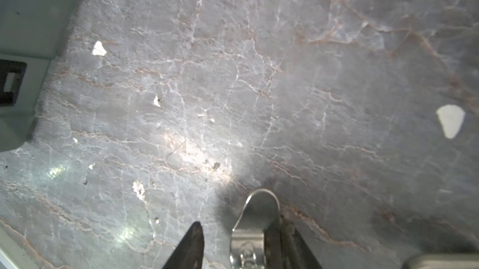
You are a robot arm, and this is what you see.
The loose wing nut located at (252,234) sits 8 cm from the camera.
